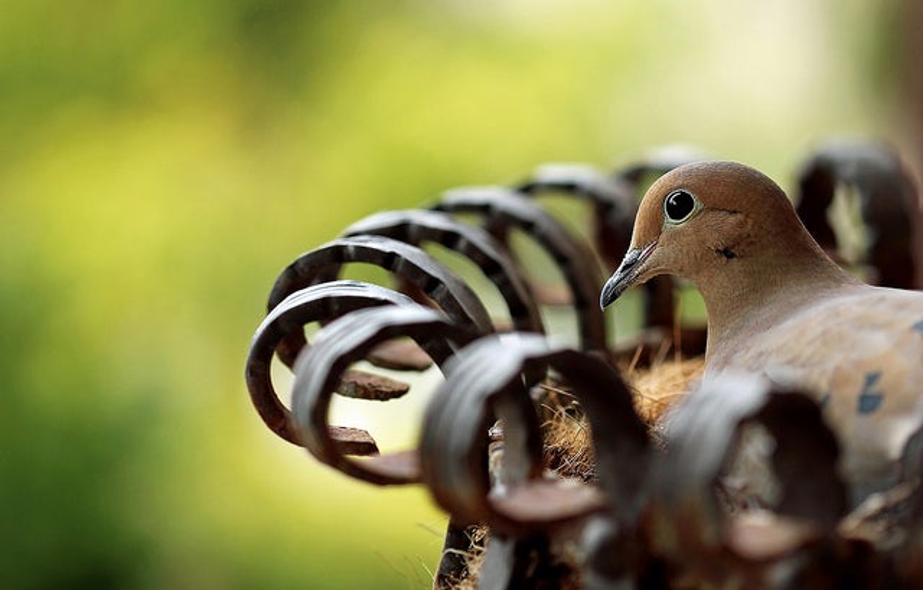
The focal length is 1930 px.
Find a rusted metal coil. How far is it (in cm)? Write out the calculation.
Position in the image: (384, 258)
Edges: (277, 279), (479, 299)
Size in pixels = √((479 - 277)² + (299 - 279)²) = 203 px
Actual size ≈ 4.3 cm
Depth = focal length × actual size / size in pixels = 1930 × 4.3 / 203 = 40.9 cm
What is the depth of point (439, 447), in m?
0.332
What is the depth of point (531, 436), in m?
0.355
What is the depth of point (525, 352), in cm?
33.1
